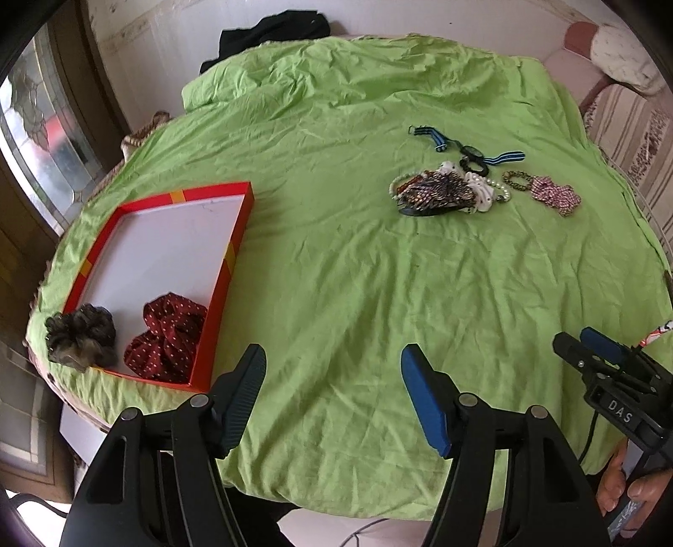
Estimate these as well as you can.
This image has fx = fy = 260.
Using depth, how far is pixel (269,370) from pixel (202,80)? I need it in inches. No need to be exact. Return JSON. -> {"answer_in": 31}
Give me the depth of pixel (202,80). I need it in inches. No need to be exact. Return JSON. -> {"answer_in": 20}
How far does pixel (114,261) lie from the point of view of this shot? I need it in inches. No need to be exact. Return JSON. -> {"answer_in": 11}
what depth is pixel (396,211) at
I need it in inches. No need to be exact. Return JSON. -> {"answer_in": 12}
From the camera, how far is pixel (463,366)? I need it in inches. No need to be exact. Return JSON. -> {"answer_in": 8}
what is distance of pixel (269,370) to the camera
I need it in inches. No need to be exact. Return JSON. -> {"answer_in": 8}
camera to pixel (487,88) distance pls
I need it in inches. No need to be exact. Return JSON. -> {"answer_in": 16}
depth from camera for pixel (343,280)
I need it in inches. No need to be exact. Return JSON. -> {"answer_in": 10}
